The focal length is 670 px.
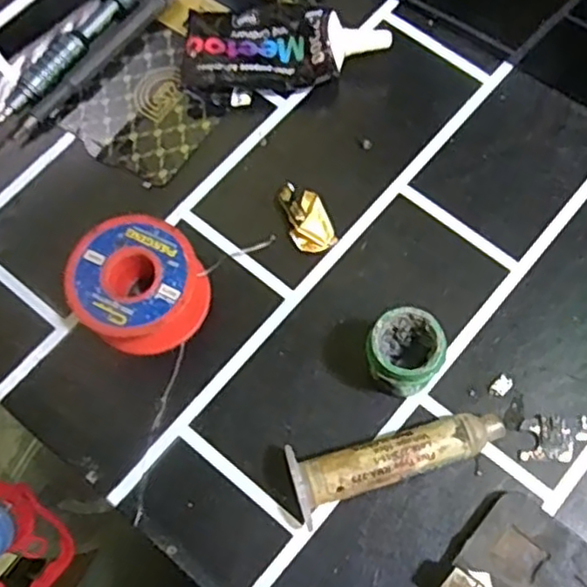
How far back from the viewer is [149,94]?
13.82 inches

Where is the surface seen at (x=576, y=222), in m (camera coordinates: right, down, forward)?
(0.132, -0.033, 0.305)

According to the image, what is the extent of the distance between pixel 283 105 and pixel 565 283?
16.3 cm

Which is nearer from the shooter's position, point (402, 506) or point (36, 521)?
point (402, 506)

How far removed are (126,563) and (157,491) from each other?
0.256 metres

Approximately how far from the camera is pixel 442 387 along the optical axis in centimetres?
28.2

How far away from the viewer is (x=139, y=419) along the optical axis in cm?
28.7

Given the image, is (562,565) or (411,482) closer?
(562,565)

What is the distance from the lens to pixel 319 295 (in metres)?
0.302

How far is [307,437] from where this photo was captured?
0.908 ft

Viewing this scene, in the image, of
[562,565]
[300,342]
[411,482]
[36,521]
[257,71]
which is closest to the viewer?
[562,565]

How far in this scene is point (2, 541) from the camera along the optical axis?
61.2 cm

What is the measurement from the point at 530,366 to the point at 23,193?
0.820ft

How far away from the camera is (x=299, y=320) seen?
29.8 centimetres

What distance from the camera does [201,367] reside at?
294mm

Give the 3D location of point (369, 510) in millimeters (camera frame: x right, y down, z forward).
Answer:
(31, 89, 264)

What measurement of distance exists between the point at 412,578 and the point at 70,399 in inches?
6.49

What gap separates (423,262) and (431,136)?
2.67 inches

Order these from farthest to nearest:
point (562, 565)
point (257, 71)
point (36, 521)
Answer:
1. point (36, 521)
2. point (257, 71)
3. point (562, 565)

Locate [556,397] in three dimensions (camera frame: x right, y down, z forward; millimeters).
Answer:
(113, 44, 274)

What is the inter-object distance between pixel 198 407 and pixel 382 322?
0.090 metres

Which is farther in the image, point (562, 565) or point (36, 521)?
point (36, 521)

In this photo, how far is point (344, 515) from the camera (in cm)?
26.5
